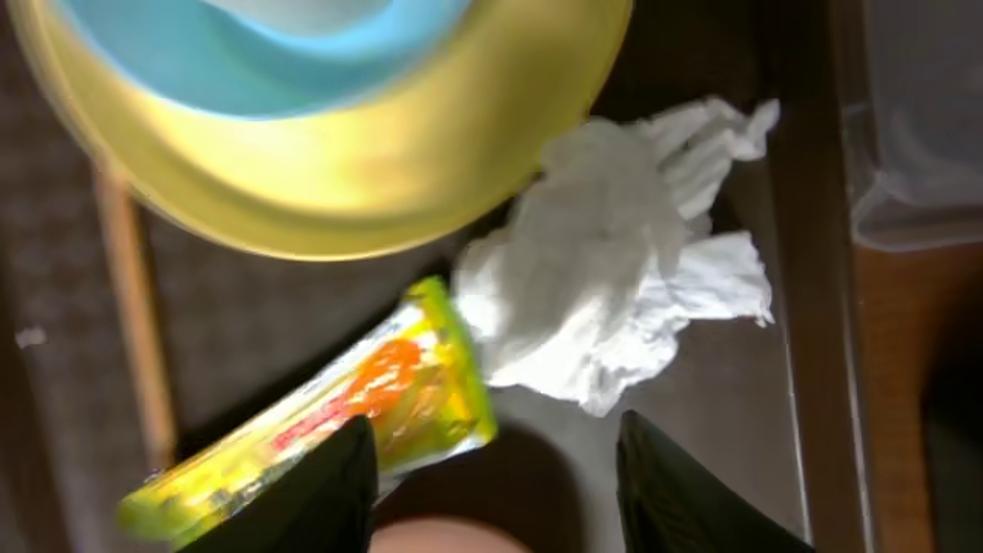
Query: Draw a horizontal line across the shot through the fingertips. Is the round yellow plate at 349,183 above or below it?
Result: In the shot, the round yellow plate at 349,183 is above the fingertips.
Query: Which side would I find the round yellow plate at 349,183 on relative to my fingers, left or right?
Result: It's left for the round yellow plate at 349,183.
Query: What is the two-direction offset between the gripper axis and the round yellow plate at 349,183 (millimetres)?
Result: Move 46 millimetres left and 30 millimetres up.
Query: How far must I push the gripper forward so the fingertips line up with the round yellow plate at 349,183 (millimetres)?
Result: That'd be 90 millimetres.
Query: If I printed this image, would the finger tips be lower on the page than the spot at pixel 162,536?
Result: No.
